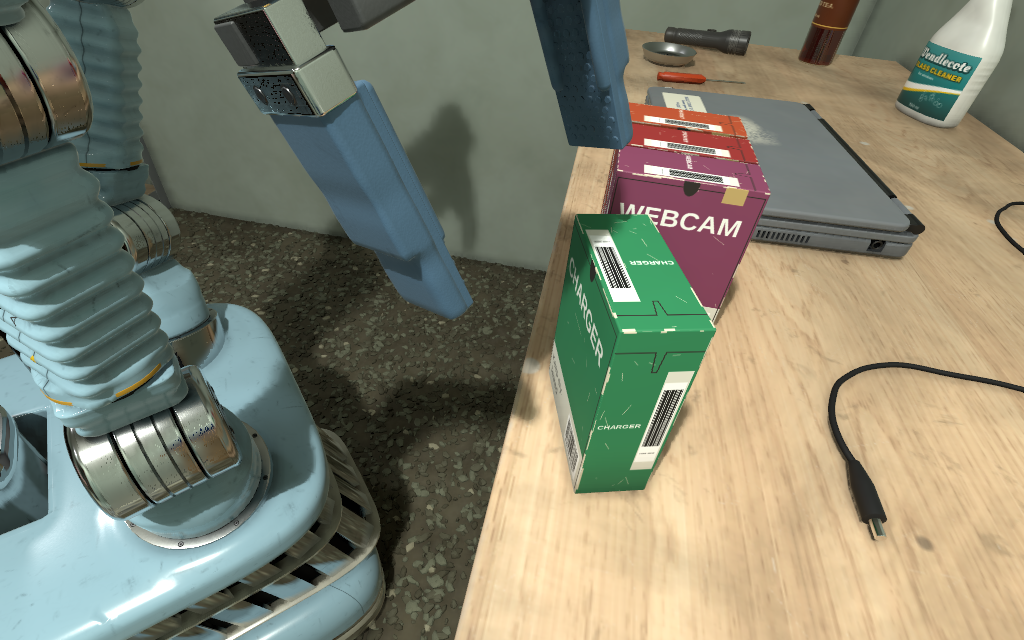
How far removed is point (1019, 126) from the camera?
0.747 metres

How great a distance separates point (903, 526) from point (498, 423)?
1.156 meters

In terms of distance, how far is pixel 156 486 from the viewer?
1.496 ft

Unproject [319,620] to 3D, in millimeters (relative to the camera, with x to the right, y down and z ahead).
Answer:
(-328, 512, 871)

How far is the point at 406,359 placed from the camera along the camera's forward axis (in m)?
1.546

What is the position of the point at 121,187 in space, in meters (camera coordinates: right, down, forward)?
(-0.527, -0.179, 0.691)

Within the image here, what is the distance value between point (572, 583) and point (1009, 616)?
0.209 metres

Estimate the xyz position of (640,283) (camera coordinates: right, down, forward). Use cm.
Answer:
(5.6, -1.6, 22.2)

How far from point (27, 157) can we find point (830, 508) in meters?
0.492

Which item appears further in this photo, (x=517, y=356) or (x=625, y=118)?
(x=517, y=356)

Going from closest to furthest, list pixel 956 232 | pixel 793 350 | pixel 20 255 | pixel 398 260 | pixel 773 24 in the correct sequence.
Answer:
pixel 398 260 < pixel 20 255 < pixel 793 350 < pixel 956 232 < pixel 773 24

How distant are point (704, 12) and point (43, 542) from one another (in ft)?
5.372

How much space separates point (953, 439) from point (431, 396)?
1.240 metres

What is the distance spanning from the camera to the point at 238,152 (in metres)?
1.858

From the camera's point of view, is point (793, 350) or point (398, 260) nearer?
point (398, 260)

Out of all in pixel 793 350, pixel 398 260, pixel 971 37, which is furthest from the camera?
pixel 971 37

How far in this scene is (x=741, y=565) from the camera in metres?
0.254

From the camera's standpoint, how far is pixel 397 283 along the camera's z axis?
0.563 ft

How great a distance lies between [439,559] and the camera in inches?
43.44

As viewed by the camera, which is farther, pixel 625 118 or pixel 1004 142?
pixel 1004 142

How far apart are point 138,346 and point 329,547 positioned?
0.568 m

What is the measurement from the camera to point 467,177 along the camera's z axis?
5.724 feet

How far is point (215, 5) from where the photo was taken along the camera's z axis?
1542 mm
